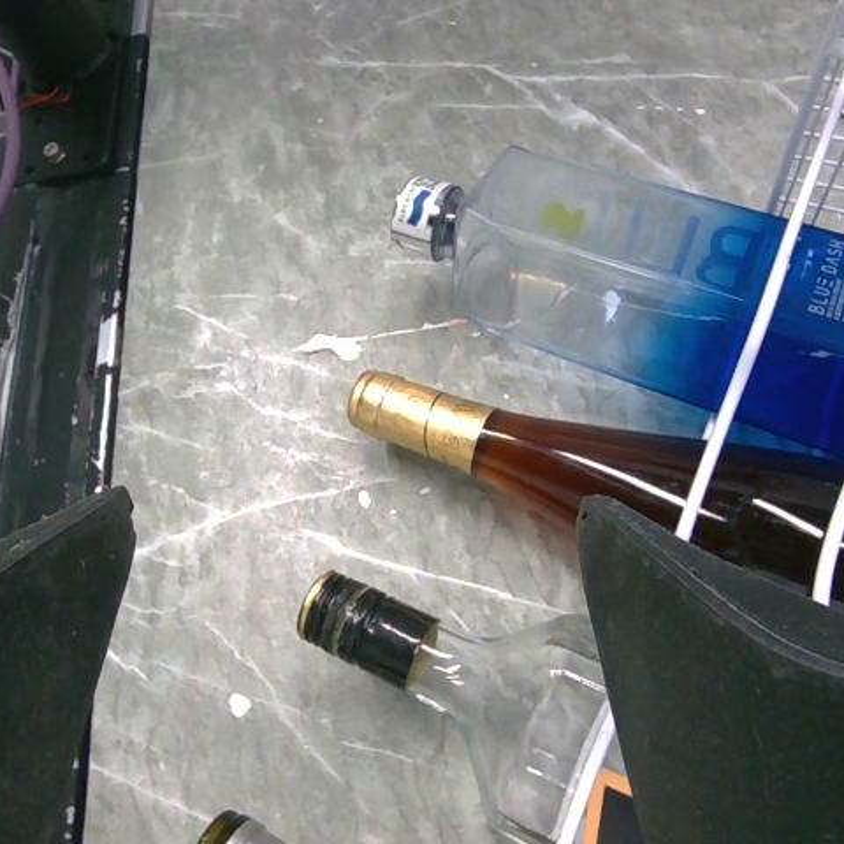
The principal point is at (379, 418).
### Assuming the axes x right, y down, z forward, what is the location of the bottle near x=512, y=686 in centimeters relative to the camera?
(4.3, 8.6, 24.4)

